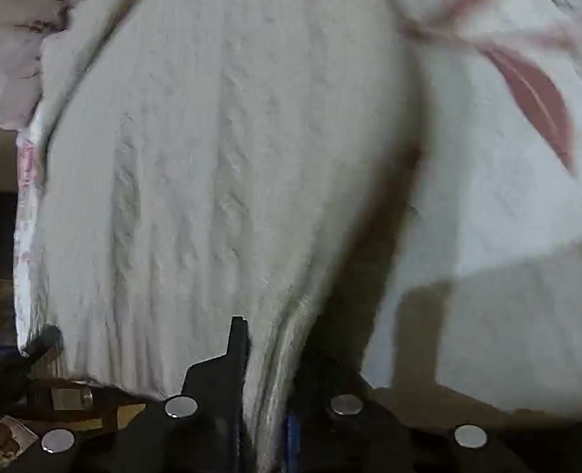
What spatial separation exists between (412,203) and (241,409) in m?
0.071

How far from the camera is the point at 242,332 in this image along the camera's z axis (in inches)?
4.06

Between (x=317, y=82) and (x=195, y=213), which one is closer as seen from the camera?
(x=317, y=82)

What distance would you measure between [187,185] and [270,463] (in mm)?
114

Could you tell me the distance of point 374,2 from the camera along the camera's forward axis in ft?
0.342

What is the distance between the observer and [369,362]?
4.58 inches

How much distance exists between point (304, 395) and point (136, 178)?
0.493 feet

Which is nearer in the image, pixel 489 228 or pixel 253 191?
pixel 489 228

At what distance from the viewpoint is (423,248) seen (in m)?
0.107

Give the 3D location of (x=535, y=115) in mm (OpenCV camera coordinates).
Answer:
(63, -30, 84)

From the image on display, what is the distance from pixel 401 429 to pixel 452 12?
0.111 meters

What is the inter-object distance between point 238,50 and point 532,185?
115 mm

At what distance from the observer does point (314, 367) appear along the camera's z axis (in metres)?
0.097

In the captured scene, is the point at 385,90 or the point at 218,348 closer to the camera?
the point at 385,90

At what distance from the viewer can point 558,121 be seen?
7.9 cm

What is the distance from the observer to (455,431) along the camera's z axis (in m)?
0.073

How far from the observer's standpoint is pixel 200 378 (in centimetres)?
8.9

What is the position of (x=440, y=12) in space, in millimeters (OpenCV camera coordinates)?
(47, -67, 100)

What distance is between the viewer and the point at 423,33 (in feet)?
0.345

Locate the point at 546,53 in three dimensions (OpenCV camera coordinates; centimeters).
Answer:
(6.7, -4.6, 7.9)

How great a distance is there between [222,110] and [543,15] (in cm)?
11.7
